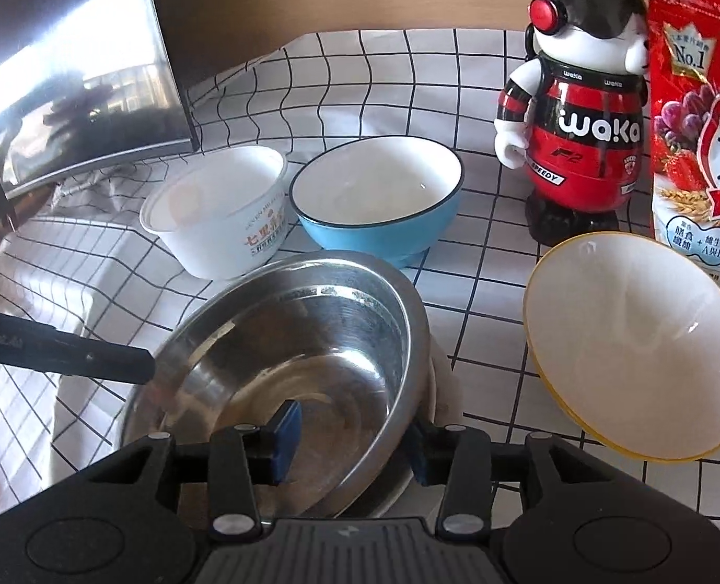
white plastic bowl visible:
yes
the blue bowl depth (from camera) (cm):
35.6
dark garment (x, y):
dark garment not visible
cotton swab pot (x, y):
not found
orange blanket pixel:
no orange blanket in this image
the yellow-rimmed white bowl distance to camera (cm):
22.8
